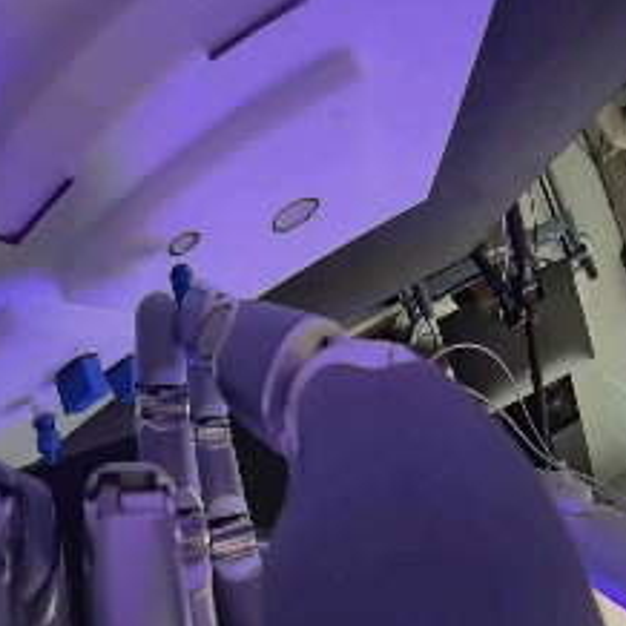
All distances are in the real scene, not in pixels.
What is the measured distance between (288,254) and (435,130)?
9.1cm

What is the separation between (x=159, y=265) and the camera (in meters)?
0.14

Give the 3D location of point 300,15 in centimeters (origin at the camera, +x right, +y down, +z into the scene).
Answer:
(-0.2, -5.7, 8.6)

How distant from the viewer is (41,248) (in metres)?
0.10

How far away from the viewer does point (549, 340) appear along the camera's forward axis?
1.35 m

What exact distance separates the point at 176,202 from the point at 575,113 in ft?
0.87

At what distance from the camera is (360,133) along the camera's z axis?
14.3cm

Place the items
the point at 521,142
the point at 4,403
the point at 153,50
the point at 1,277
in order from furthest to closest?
the point at 521,142 → the point at 4,403 → the point at 1,277 → the point at 153,50

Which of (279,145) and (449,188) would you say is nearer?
(279,145)

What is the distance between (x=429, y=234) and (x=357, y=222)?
0.17 m

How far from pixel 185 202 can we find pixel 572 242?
59.62 inches

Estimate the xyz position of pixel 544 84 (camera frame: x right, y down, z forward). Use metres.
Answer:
(0.120, -0.104, 0.182)

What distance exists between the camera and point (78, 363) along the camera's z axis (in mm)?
163

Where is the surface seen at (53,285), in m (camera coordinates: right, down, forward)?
(-0.088, -0.012, 0.117)

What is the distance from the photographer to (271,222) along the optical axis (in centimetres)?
16.6

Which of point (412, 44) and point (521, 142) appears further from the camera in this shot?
point (521, 142)

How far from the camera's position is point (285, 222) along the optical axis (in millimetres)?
174

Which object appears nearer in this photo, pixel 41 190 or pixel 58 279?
pixel 41 190

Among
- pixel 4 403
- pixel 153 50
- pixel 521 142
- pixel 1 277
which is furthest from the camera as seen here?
pixel 521 142

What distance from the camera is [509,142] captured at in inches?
9.50

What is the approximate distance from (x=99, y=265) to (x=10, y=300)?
32 millimetres

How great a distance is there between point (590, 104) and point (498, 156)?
0.07 meters

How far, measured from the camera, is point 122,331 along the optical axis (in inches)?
6.93
